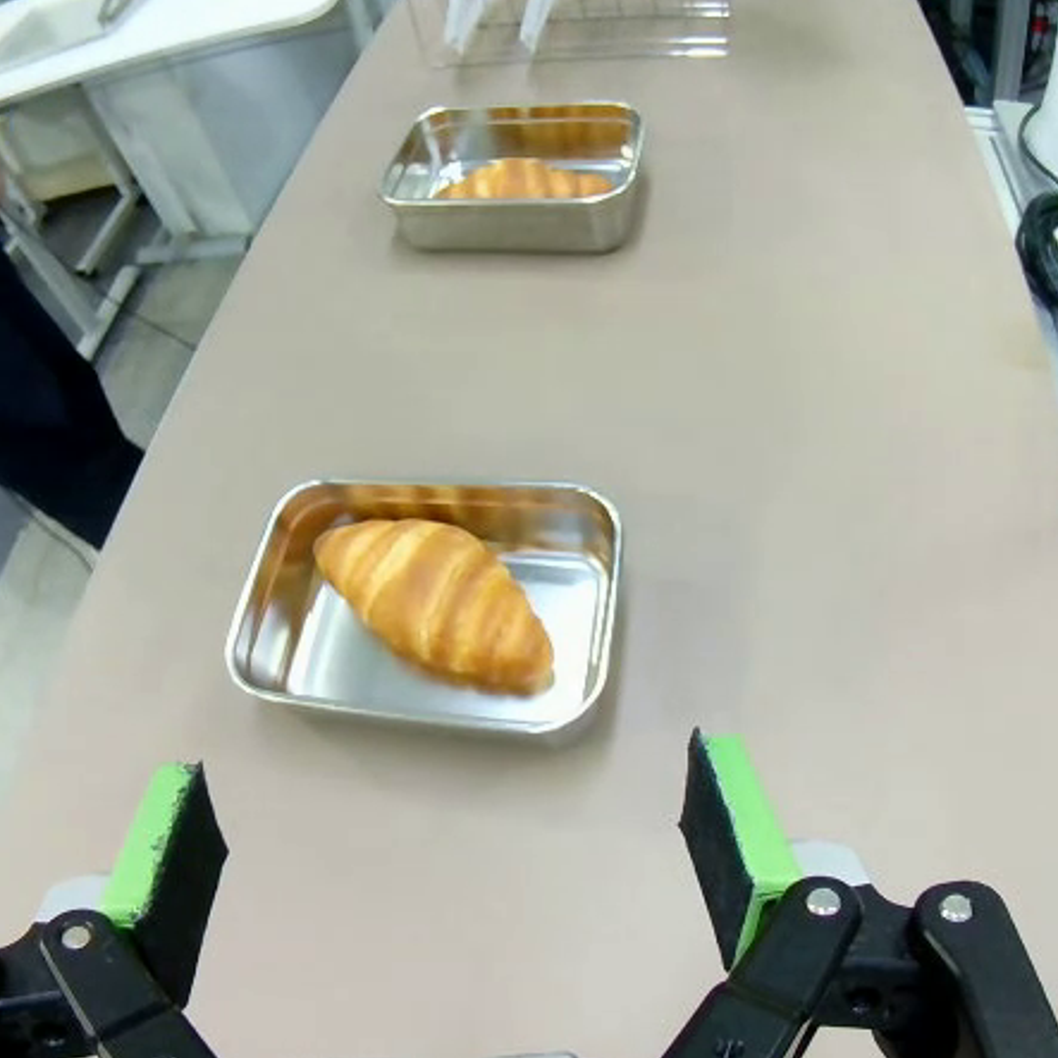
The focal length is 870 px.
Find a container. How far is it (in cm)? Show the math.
Location: (299, 648)
Edges: (410, 721), (439, 486)
Apparent span = sqrt((439 - 410)**2 + (721 - 486)**2) = 237 px
Actual span ~ 12.1 cm
Distance = focal length * actual span / apparent span = 870 * 12.1 / 237 = 44.4 cm
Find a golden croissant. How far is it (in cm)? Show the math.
Location: (421, 581)
Edges: (363, 522), (532, 691)
Apparent span = sqrt((532 - 363)**2 + (691 - 522)**2) = 239 px
Actual span ~ 12.4 cm
Distance = focal length * actual span / apparent span = 870 * 12.4 / 239 = 45.1 cm
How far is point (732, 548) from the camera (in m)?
0.44
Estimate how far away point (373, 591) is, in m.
0.43
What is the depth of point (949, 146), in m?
0.57
